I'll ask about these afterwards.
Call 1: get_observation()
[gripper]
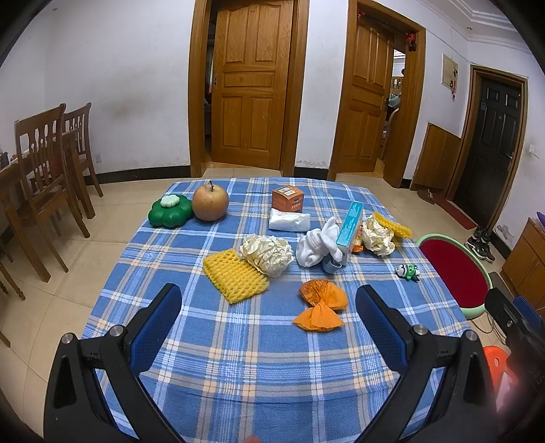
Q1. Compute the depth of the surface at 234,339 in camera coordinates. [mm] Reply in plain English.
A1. 197 millimetres from the camera.

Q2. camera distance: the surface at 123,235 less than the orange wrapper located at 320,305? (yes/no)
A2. No

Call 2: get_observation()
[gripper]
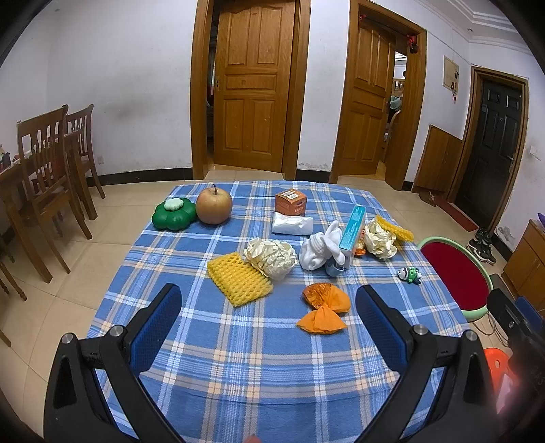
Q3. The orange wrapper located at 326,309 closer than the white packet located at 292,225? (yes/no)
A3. Yes

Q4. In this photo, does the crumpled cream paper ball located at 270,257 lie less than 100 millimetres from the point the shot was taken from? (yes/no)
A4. No

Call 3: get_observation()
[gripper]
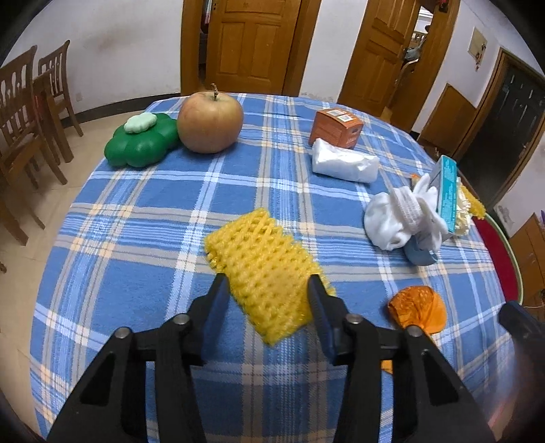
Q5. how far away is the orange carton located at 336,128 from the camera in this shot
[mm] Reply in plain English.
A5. Estimated at 200 millimetres.

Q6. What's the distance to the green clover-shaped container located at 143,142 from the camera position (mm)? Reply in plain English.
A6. Roughly 167 millimetres.

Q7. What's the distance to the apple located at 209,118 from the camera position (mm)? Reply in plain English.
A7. The apple located at 209,118 sits about 164 millimetres away.

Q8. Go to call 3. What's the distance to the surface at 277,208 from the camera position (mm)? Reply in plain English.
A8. The surface at 277,208 sits about 171 millimetres away.

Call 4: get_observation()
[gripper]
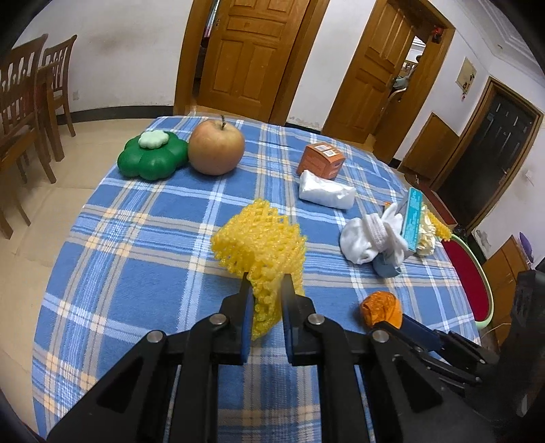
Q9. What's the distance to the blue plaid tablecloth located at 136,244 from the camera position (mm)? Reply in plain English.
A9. 152 millimetres from the camera.

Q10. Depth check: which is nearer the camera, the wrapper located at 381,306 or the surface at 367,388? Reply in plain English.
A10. The surface at 367,388 is in front.

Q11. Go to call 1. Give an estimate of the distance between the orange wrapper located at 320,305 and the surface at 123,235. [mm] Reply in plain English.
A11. ~1373 millimetres

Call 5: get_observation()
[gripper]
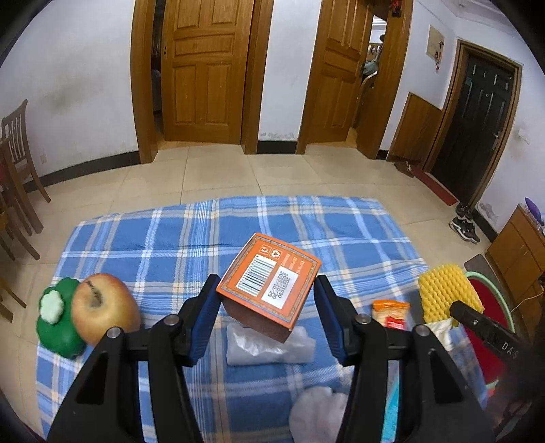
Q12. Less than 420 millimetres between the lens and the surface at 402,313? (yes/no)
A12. Yes

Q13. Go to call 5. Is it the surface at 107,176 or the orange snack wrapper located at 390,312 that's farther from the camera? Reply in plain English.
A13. The surface at 107,176 is further.

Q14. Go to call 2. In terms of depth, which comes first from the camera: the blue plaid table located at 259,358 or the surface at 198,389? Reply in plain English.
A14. The surface at 198,389 is nearer.

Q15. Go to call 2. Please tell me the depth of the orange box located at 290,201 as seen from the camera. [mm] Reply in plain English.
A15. 371 millimetres from the camera.

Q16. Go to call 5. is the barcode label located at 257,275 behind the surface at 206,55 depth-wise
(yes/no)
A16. No

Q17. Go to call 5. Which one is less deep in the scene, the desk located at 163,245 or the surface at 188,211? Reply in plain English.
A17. Closer: the desk located at 163,245

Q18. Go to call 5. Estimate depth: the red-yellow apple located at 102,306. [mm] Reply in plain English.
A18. Approximately 115 millimetres.

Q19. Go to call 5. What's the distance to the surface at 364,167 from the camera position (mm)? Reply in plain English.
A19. Somewhere near 1824 millimetres.

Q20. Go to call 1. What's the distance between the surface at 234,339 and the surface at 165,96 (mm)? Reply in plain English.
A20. Approximately 1928 millimetres.

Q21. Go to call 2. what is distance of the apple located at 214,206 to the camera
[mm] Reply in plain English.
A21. It's about 349 millimetres away.

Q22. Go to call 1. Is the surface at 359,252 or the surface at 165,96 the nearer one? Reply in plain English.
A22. The surface at 359,252 is closer.

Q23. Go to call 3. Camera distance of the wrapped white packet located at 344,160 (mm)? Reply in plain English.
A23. Maybe 193 millimetres.

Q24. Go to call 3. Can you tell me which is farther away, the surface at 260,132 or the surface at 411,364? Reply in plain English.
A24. The surface at 260,132 lies farther out.

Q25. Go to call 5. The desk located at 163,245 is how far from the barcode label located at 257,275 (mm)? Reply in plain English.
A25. approx 174 millimetres

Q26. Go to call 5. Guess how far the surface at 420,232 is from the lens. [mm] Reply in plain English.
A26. The camera is 1201 millimetres from the surface at 420,232.

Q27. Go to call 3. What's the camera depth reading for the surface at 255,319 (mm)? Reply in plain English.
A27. Estimated at 109 millimetres.

